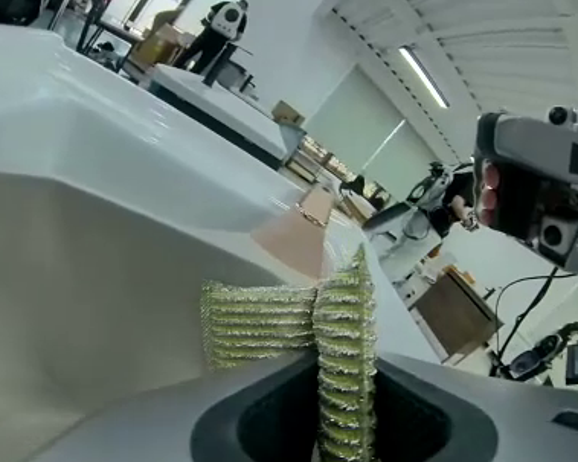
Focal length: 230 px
Input: Which of these two is further from the camera: the scrubber @ [346, 368], the point at [426, 35]?
Output: the point at [426, 35]
Input: Am I right that the point at [229, 261] is closer to the camera than the point at [279, 99], or not?
Output: yep
Input: depth check: the point at [343, 391] vs the point at [462, 55], which is farther
Output: the point at [462, 55]
Input: Find the depth of the point at [131, 275].
Output: 9.3 cm
